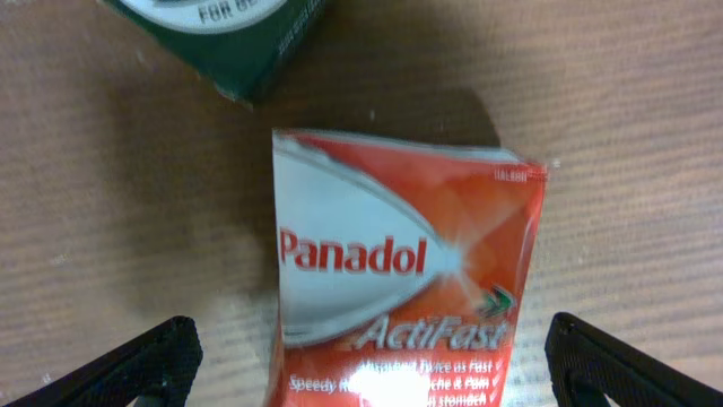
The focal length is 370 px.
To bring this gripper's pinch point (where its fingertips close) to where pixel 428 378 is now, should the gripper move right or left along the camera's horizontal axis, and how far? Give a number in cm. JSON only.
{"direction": "right", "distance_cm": 1.8}

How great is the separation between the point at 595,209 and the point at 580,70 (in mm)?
48

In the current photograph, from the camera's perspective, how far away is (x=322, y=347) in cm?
9.0

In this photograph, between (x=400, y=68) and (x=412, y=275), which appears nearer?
(x=412, y=275)

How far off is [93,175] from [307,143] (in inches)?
3.03

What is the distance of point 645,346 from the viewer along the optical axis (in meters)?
0.141

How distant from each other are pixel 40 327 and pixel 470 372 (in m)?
0.138

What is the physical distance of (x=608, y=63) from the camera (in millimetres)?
121

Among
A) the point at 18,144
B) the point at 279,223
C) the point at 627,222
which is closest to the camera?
the point at 279,223

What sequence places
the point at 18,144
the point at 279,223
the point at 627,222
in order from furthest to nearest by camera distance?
the point at 627,222 → the point at 18,144 → the point at 279,223

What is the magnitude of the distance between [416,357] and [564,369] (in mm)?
34

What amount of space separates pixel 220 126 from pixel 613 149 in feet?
0.434

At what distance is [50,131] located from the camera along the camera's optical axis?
0.111 m

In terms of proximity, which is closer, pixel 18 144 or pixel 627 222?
pixel 18 144

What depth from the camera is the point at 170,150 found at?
115 millimetres

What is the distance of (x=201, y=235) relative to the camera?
12.0 centimetres

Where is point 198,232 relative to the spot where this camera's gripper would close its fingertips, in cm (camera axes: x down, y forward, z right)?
(-2.5, 2.4, -5.3)

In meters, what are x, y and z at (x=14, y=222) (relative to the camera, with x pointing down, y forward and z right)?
(0.006, 0.114, -0.110)

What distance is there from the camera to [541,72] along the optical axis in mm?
120

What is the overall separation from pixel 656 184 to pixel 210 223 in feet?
0.511

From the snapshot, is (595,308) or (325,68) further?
(595,308)

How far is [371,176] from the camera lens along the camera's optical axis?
0.289ft

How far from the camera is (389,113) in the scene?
118 millimetres

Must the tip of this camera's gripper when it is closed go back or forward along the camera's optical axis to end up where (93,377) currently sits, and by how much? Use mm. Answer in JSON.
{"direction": "back", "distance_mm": 31}

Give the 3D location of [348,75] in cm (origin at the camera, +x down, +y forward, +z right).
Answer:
(-4.1, 11.5, -0.5)

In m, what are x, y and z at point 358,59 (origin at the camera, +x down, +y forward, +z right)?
(-0.045, 0.115, -0.002)

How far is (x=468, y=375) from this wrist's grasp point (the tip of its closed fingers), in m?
0.031
